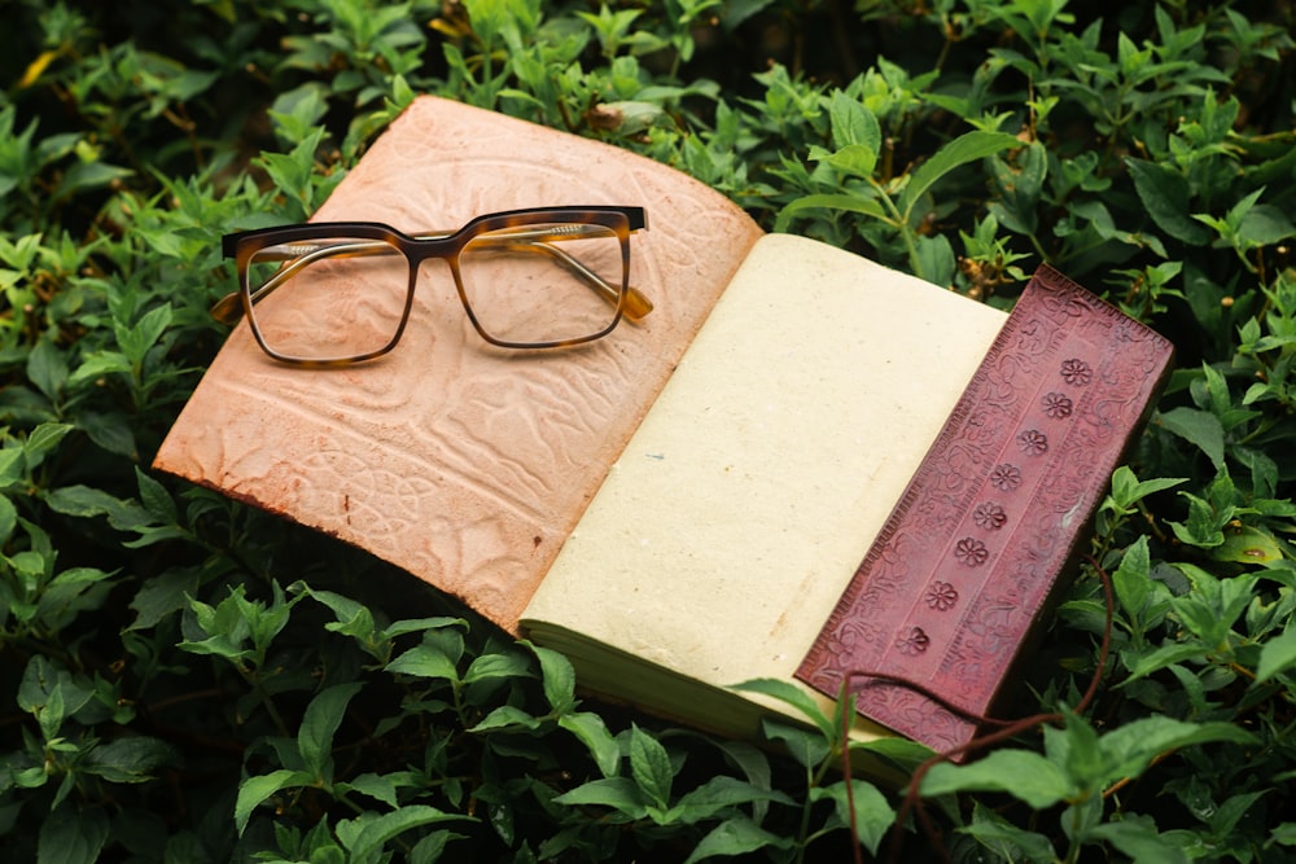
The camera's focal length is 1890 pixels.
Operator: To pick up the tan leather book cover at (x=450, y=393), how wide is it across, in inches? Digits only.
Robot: 5.2
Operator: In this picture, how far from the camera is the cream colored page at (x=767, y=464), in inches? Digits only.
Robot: 24.0
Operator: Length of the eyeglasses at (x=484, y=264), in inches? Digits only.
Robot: 5.6
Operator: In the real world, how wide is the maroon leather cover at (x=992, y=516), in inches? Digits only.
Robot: 2.1
